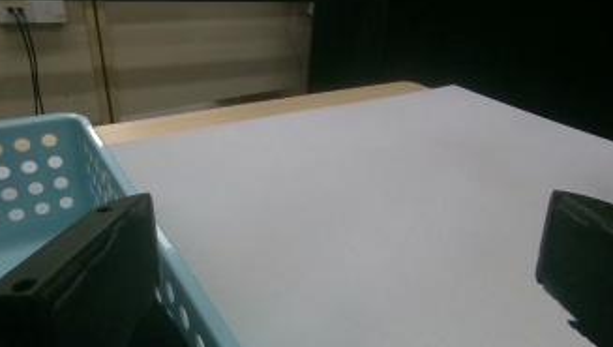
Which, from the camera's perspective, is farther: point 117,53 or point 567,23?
point 117,53

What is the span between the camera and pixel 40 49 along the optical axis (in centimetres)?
123.0

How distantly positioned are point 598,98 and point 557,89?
96mm

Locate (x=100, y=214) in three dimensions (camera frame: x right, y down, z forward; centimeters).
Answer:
(-4.2, 0.8, 8.2)

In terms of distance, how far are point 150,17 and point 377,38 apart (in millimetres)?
811

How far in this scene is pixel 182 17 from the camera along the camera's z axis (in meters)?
1.471

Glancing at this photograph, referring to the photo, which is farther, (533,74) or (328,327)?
(533,74)

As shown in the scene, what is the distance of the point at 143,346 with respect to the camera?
20.4 centimetres

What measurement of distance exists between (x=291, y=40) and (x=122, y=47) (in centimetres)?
73.1

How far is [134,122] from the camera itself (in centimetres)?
51.5

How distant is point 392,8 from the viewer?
1454 millimetres

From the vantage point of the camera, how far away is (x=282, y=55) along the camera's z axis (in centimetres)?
183.5

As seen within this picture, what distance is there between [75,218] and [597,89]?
41.72 inches

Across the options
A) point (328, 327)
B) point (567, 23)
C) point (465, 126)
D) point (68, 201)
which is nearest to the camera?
point (328, 327)

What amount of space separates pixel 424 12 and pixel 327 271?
124.8 cm

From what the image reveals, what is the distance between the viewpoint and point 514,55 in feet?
3.527

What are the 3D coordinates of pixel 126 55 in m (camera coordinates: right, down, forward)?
(-0.619, -0.406, 1.406)

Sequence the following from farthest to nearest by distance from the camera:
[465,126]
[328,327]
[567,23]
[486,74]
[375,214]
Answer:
[486,74]
[567,23]
[465,126]
[375,214]
[328,327]

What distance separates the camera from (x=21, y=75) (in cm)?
122.1

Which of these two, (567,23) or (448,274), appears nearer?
(448,274)

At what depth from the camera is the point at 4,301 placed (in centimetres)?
5.5

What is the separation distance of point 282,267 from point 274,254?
0.014 metres

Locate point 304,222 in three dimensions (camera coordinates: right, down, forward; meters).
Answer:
(-0.001, 0.040, 0.335)
